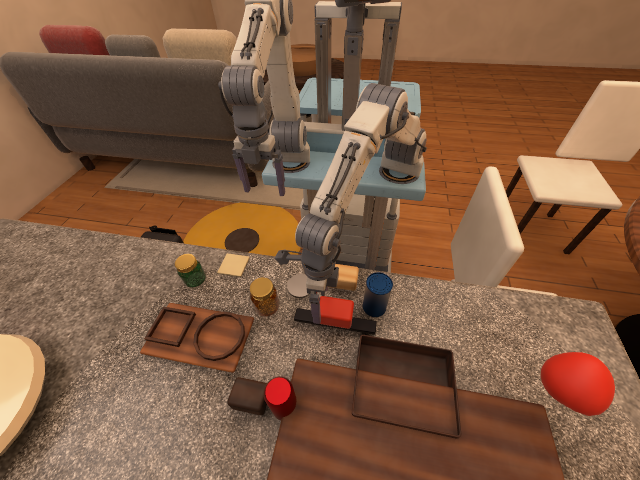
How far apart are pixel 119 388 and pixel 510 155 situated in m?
3.436

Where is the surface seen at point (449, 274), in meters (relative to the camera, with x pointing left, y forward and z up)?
(-0.872, 2.006, -0.232)

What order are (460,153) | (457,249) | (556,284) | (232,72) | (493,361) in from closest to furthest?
(232,72) → (493,361) → (457,249) → (556,284) → (460,153)

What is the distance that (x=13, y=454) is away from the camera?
0.634 m

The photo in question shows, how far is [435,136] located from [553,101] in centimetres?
181.5

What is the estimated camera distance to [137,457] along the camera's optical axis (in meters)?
0.625

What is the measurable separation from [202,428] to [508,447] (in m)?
0.635

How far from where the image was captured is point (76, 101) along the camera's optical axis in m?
2.225

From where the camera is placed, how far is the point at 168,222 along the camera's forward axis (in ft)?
7.914

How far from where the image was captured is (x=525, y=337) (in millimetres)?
776

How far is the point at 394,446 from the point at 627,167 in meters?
3.608

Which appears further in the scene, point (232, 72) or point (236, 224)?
point (236, 224)

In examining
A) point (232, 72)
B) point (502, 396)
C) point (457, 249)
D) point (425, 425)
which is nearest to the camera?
point (232, 72)

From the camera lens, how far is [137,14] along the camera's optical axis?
3.379 m

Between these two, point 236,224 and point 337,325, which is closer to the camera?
point 337,325

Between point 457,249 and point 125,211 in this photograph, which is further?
point 125,211

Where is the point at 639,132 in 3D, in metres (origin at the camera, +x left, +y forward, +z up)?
(-1.940, 1.809, 0.653)

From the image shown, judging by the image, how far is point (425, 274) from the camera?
2.011m

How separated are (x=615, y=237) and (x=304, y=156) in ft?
8.294

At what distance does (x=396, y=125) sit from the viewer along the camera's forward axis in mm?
588

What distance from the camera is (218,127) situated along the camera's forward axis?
215.5 cm

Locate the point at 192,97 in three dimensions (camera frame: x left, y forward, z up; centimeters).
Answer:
(86.5, 202.1, 96.7)

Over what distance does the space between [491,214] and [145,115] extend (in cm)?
236.4
